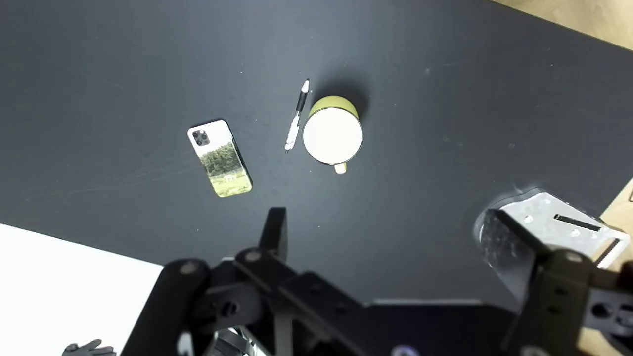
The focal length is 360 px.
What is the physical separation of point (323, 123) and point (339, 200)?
21.4 cm

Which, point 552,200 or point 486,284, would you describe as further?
point 486,284

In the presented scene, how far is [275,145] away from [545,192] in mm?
513

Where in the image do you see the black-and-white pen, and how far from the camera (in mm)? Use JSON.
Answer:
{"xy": [292, 129], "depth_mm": 650}

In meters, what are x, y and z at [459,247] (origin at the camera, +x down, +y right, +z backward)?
(0.143, 0.297, -0.764)

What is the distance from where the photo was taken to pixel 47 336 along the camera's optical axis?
38.19 inches

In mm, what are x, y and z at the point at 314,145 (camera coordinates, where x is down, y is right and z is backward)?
(-54, -6, -569)

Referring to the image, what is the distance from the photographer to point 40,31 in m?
0.590

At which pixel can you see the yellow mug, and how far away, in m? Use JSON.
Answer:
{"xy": [333, 136], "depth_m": 0.557}

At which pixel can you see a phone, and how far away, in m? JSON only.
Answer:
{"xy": [220, 158], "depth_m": 0.683}

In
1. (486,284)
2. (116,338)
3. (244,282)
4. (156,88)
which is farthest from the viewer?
(116,338)

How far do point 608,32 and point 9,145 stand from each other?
1.056 meters

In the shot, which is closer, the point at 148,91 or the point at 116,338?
the point at 148,91

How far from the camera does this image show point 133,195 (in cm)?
73.7

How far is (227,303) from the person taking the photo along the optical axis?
11.3 cm

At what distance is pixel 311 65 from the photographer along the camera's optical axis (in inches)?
23.48

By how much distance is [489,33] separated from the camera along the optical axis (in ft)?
1.843

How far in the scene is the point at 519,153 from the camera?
2.145 feet

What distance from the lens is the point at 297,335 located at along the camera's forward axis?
10.0cm

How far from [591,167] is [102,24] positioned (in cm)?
87.6
